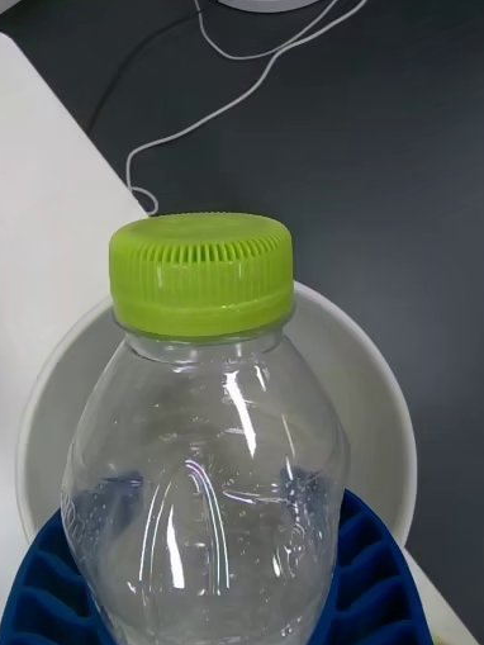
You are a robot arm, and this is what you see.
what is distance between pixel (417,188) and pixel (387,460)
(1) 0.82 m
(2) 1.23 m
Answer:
2
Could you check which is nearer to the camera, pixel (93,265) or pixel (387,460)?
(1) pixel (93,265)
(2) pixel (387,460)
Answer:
2
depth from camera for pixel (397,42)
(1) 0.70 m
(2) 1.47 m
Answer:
2
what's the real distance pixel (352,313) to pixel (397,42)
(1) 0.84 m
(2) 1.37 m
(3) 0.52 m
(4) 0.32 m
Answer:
1
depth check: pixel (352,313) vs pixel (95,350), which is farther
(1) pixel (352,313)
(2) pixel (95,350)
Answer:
1
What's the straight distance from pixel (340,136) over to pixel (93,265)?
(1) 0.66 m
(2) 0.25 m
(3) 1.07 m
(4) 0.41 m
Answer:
3
